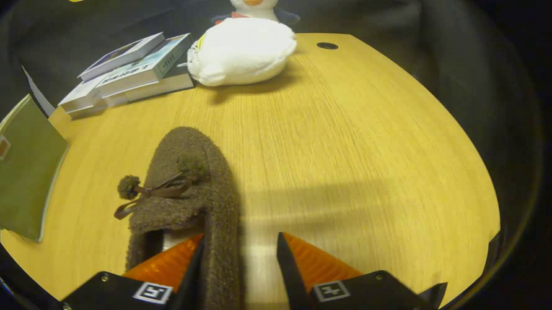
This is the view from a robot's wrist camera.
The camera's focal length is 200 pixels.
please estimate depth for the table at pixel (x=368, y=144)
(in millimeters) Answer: 235 millimetres
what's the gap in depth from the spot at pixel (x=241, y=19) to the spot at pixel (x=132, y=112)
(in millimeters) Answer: 41 millimetres
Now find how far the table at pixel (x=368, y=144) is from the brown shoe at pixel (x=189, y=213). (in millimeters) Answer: 215 millimetres
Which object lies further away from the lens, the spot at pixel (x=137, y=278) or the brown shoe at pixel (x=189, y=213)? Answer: the brown shoe at pixel (x=189, y=213)
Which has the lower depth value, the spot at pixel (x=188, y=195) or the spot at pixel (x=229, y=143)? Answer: the spot at pixel (x=188, y=195)
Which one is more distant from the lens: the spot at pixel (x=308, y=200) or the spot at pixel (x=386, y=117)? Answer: the spot at pixel (x=386, y=117)
